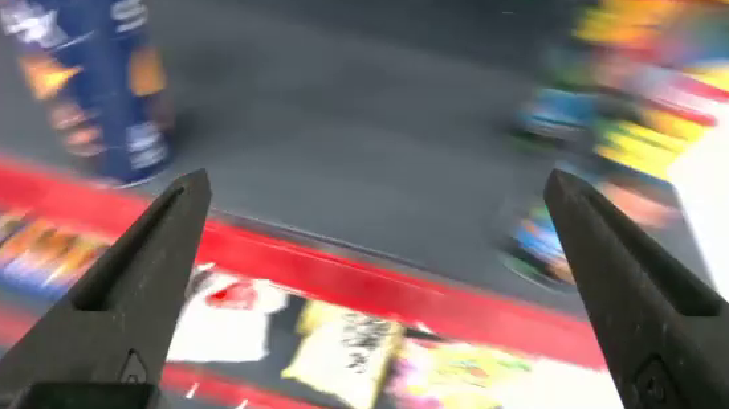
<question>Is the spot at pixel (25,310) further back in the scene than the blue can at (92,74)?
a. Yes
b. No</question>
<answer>a</answer>
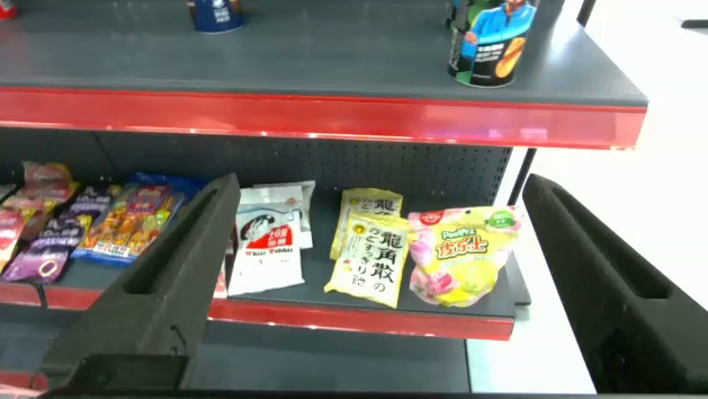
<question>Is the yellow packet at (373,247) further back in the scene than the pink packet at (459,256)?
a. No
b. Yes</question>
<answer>b</answer>
